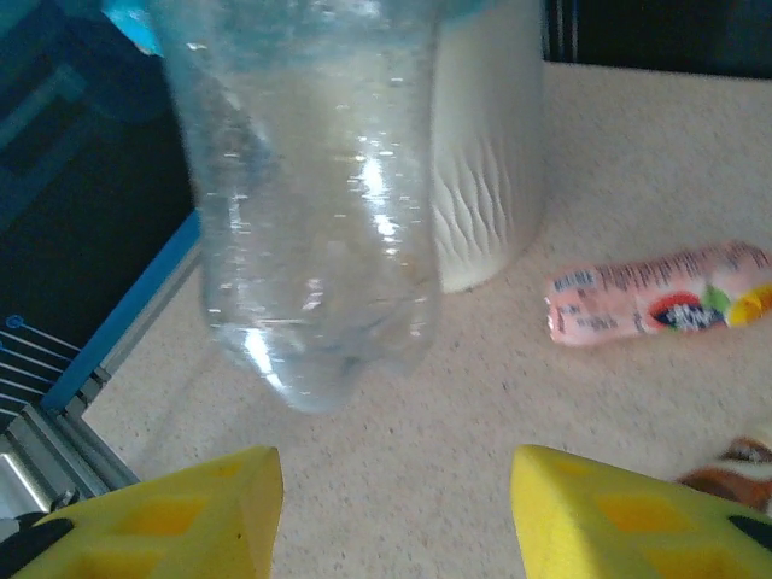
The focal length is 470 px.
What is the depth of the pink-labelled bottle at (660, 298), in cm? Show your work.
Actual span ≈ 5.7 cm
Opposite edges: (655, 260), (665, 329)
Span in the image = √((665 - 655)² + (329 - 260)²) = 70 px
Depth = focal length · actual span / span in the image = 470 · 5.7 / 70 = 38.3 cm
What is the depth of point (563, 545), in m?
0.068
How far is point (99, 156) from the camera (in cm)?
61.3
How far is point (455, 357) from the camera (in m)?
0.464
